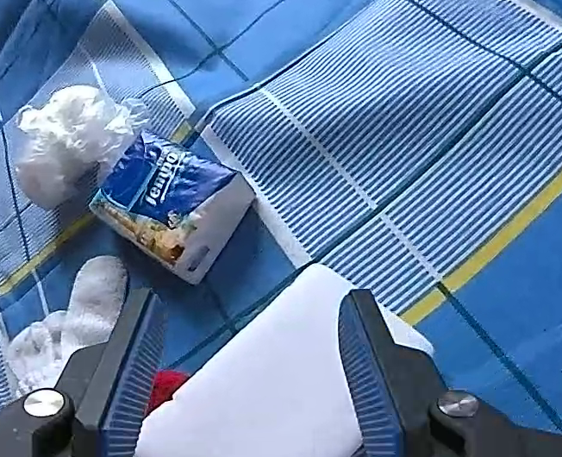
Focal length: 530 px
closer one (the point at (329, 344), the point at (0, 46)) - The point at (329, 344).
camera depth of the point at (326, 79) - 10 inches.
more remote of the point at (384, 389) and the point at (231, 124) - The point at (231, 124).
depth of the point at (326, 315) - 7 inches.
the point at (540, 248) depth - 7 inches.
